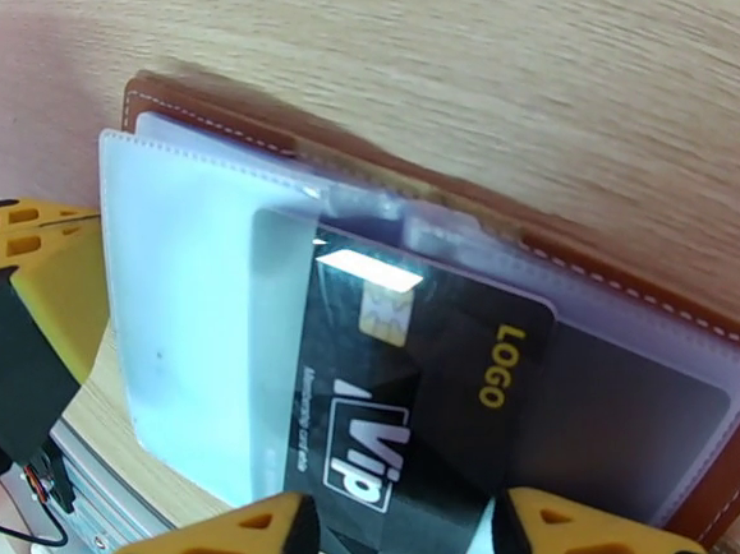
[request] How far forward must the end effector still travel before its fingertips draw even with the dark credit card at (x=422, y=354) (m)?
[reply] 0.013 metres or so.
